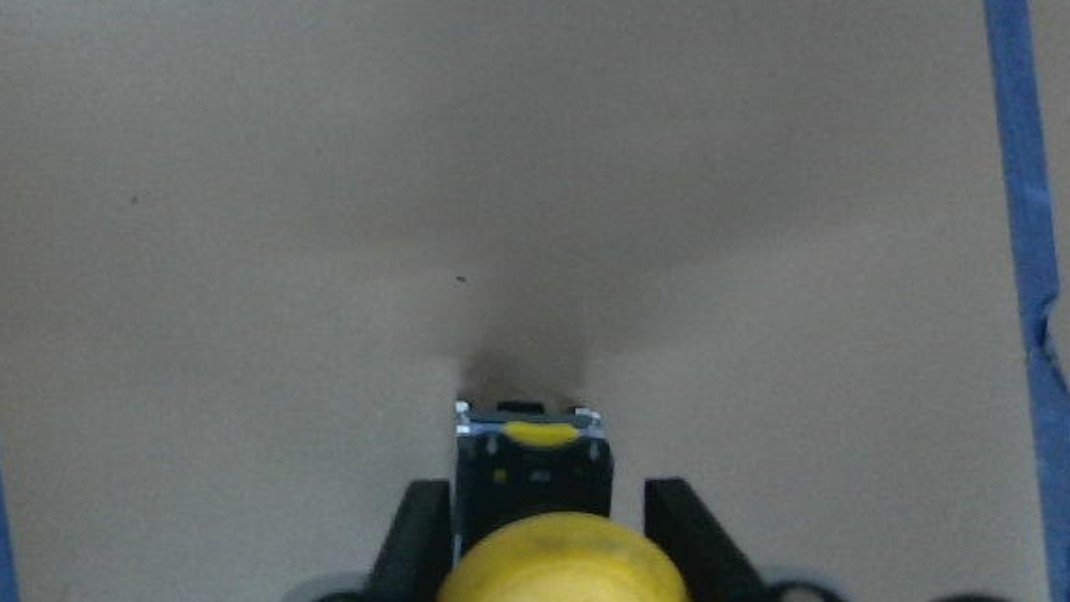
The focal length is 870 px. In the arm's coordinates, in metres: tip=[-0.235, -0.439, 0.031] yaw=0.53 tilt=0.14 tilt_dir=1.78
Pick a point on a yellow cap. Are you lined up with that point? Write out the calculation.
Yellow cap: at (559, 591)
Spot straight below the gripper: (545, 531)
Gap right in the image: about -0.002 m
Gap up in the image: about 0.006 m (measured parallel to the ground, though from here the point appears below the landing spot)
Image right, in the arm's axes = (cos(yaw), sin(yaw)) = (cos(0.53), sin(0.53)) = (0.863, 0.506)
Image up, in the arm's axes = (-sin(yaw), cos(yaw)) = (-0.506, 0.863)
Move = gap right * image right + gap up * image up = -0.002 * (0.863, 0.506) + 0.006 * (-0.506, 0.863) = (-0.005, 0.004) m
Goal = tip + move = (-0.235, -0.439) + (-0.005, 0.004) = (-0.240, -0.435) m
Distance to move = sqrt((-0.005)^2 + 0.004^2) = 0.006 m
Lined up (within 0.02 m)? 0.006 < 0.02, so yes
